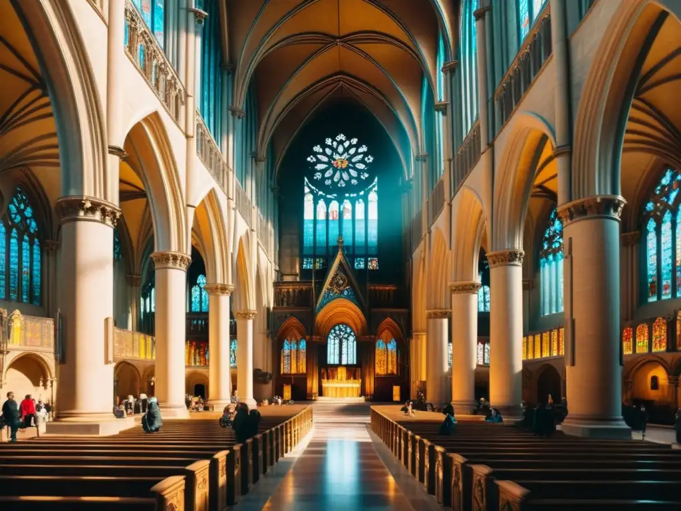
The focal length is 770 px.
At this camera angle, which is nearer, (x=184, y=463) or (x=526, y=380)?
(x=184, y=463)

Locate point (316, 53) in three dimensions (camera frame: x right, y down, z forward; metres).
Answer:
(-1.24, -10.27, 39.06)

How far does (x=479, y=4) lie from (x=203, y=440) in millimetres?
16409

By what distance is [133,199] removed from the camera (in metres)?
35.6

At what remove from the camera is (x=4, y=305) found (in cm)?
2855

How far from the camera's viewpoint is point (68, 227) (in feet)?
48.6

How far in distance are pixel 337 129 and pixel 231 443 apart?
126ft

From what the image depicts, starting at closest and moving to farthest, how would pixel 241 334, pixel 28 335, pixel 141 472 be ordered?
1. pixel 141 472
2. pixel 28 335
3. pixel 241 334

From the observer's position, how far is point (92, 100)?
49.2ft

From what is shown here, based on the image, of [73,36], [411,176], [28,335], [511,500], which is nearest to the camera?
[511,500]

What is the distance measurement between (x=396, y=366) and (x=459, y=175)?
20025 millimetres

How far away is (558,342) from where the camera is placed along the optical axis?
3284 centimetres

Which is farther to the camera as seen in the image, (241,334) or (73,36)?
(241,334)

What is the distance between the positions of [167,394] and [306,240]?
89.5 ft

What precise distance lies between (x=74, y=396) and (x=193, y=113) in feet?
36.7

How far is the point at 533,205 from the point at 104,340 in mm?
26483

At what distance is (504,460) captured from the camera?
948cm

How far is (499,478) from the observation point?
7.82 m

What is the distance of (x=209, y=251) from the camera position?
92.8ft

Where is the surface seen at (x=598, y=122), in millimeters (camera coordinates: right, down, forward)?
(4950, -2542, 14703)

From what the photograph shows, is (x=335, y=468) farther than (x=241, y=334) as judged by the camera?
No

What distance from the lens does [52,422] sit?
1450cm

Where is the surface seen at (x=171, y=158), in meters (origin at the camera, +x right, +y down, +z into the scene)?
(-4.68, -2.68, 21.28)
